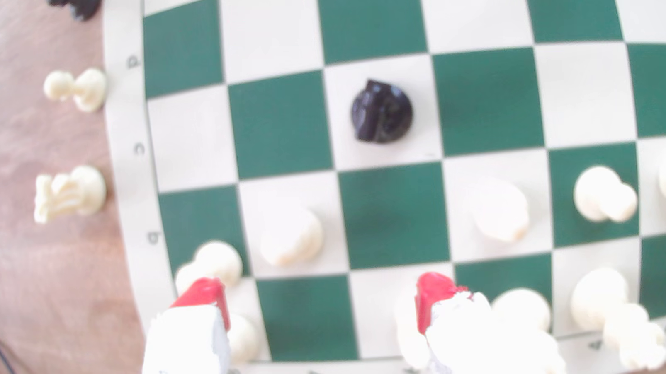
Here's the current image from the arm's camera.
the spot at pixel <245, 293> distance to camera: 0.188 meters.
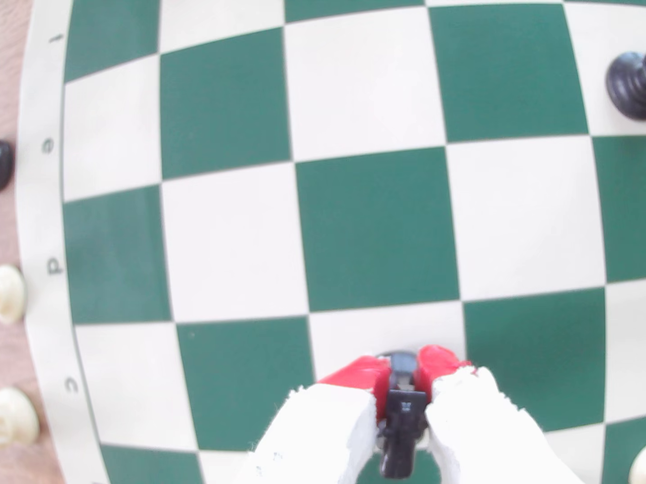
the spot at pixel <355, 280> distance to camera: 0.131 meters.
